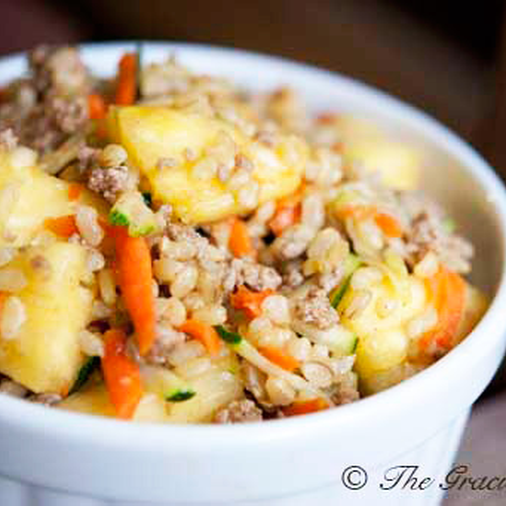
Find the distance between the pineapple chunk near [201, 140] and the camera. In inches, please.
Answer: 8.9 in
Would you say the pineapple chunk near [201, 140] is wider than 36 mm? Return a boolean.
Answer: false
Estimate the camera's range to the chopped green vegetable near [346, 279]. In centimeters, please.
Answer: 22.4 cm
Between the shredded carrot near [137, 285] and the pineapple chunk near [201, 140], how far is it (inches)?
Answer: 1.1 in
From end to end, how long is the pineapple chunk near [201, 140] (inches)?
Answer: 1.1 in
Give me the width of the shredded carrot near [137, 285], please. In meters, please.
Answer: 0.005 m
